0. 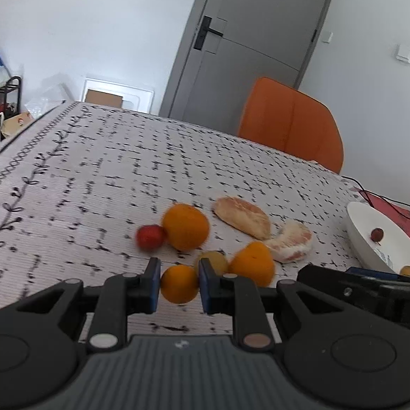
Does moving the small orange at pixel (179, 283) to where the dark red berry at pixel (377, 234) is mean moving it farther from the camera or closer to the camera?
farther

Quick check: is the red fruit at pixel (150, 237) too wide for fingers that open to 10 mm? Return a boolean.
true

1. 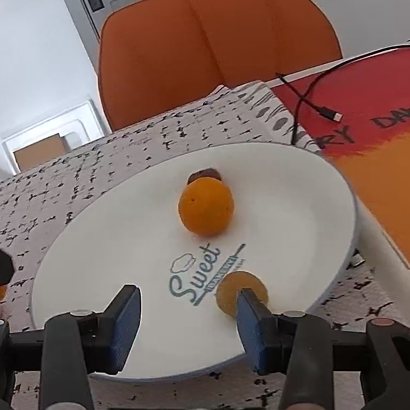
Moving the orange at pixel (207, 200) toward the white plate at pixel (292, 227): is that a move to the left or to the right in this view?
right

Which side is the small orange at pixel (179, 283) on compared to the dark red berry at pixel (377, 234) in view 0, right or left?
left

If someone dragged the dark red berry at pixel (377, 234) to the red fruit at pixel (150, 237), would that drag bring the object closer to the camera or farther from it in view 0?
closer

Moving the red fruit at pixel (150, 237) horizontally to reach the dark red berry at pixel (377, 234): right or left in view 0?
right

